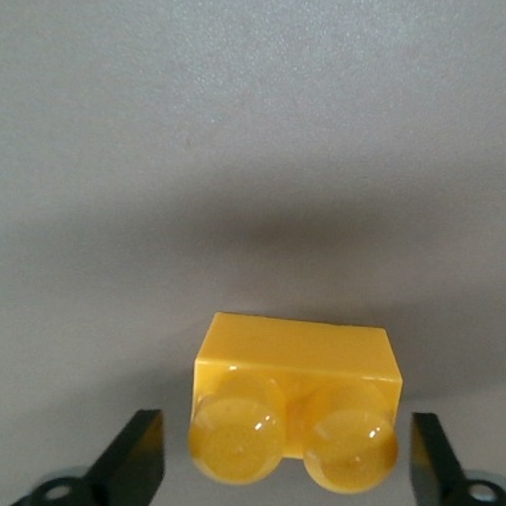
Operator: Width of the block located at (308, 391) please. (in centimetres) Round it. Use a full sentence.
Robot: The physical width of the block located at (308, 391) comes out to 6 cm.
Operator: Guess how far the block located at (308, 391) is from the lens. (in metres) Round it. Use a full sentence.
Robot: The camera is separated from the block located at (308, 391) by 0.15 m.
